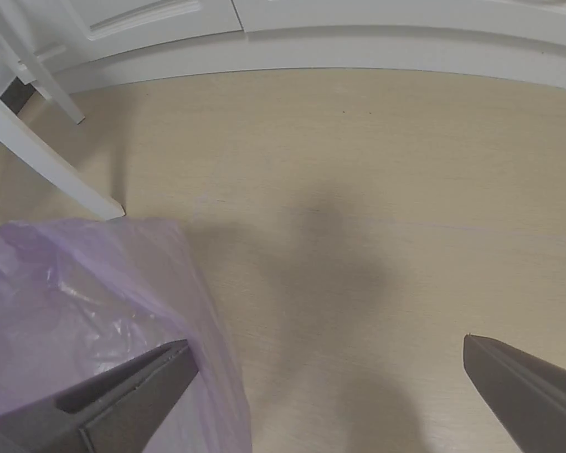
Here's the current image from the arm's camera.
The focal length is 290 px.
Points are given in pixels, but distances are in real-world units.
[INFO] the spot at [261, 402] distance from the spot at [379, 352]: 5 inches
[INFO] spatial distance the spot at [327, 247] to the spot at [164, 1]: 17 inches
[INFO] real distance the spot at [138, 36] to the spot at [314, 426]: 25 inches
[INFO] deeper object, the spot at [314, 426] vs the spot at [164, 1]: The spot at [164, 1]
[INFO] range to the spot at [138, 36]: 17 inches
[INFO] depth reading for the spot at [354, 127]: 14 inches
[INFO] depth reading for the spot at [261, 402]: 10 inches
